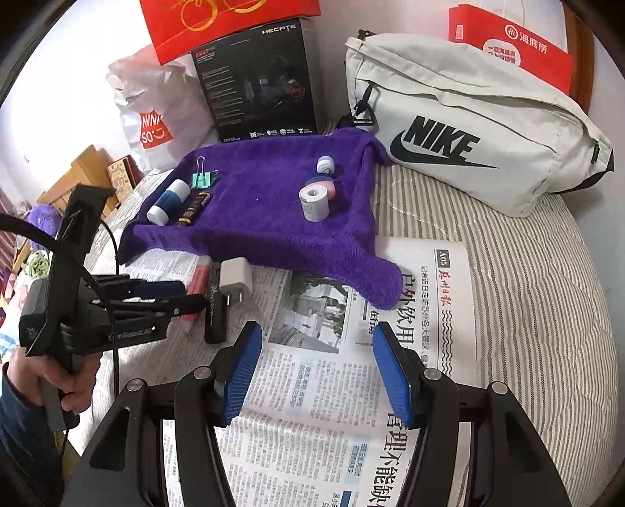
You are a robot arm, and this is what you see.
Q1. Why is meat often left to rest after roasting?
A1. Resting helps the meat keep its juices when it is cut.

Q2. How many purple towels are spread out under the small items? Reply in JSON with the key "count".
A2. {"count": 1}

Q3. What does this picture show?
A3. A gripper's black jaws with blue pads reach over a newspaper and a purple cloth holding small items, with bags and boxes behind and a hand holding another black device at the left.

Q4. What is the distance between the surface at [414, 97] and the newspaper at pixel [352, 390], measured point to point?
A4. Roughly 32.1cm in a straight line.

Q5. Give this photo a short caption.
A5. Small items on a purple towel

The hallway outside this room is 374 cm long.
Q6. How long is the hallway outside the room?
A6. The hallway is 374 cm long.

